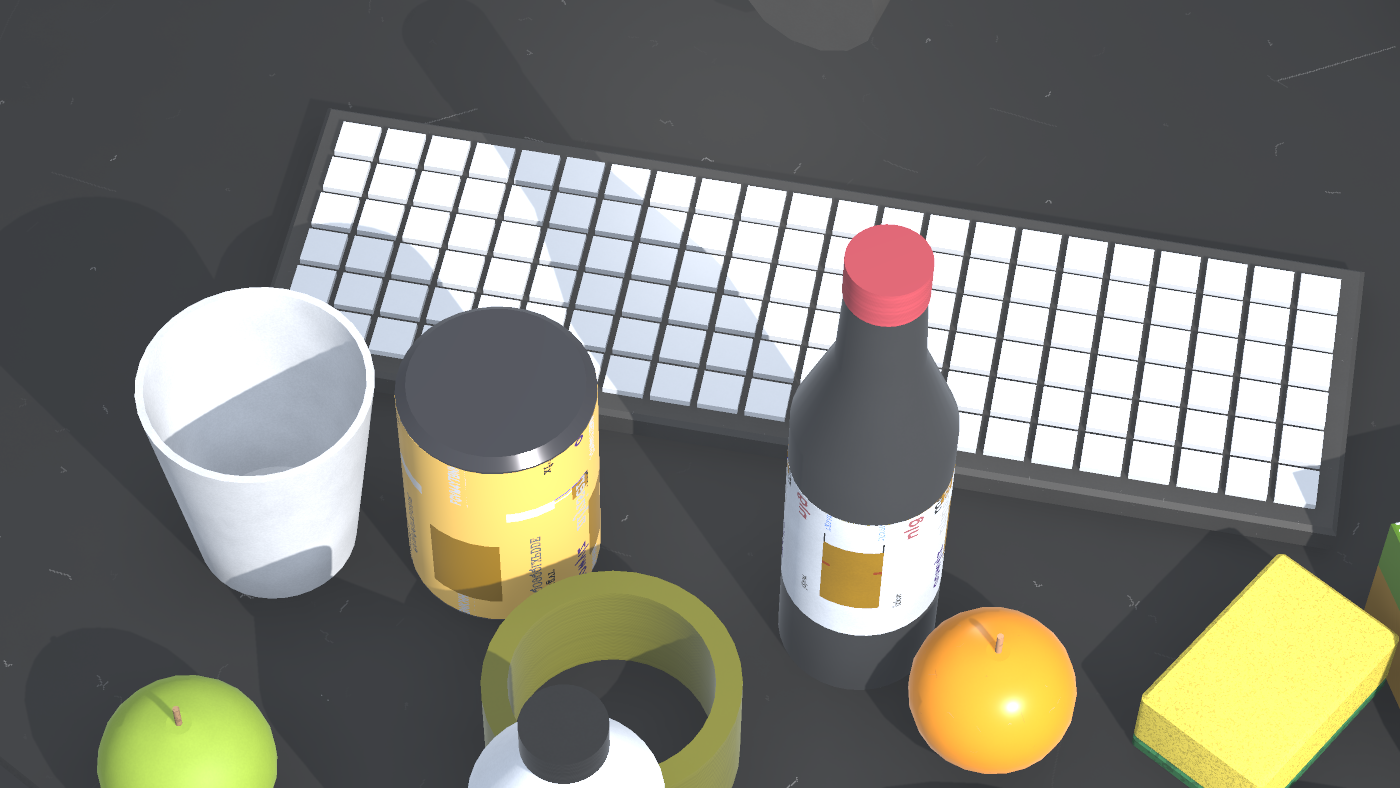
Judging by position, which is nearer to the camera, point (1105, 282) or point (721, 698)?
point (721, 698)

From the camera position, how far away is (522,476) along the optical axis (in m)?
1.302

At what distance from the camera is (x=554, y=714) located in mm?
1179

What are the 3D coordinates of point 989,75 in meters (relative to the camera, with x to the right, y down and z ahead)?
(0.124, -0.136, 1.544)

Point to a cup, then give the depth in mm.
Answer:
(259,418), 1399 mm

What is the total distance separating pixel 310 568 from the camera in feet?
4.512

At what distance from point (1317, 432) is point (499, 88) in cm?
37.7

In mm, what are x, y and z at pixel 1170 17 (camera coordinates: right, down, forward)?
(203, -163, 1564)

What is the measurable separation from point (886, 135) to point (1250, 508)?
9.36 inches

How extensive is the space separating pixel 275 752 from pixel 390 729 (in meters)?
0.058

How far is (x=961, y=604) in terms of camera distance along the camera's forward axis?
4.568 ft

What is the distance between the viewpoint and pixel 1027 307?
57.20 inches

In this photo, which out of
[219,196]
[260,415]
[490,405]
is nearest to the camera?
[490,405]

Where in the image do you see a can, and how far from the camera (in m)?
(499, 457), 1.297 m

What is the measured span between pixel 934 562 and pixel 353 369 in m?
0.228

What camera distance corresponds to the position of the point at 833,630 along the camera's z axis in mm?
1338

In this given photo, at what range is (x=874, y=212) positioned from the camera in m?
1.479

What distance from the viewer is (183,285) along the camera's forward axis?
4.840ft

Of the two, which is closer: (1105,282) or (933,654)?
(933,654)
